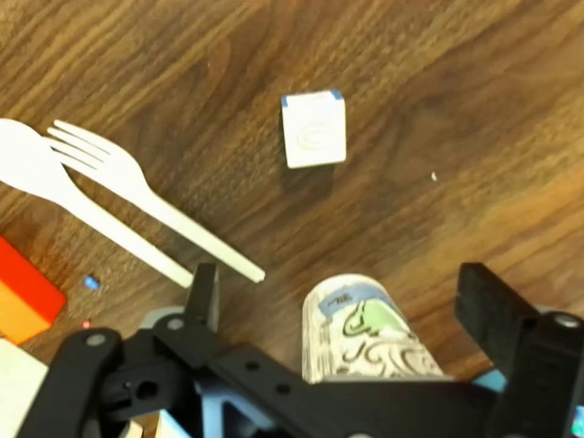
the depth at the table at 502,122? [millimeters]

256mm.

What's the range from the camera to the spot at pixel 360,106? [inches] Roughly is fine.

10in.

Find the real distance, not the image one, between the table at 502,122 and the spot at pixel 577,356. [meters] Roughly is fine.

0.19m.

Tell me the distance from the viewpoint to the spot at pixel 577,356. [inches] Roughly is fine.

4in.

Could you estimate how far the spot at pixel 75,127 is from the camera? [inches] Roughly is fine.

9in.

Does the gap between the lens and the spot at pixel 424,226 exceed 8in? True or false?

True.

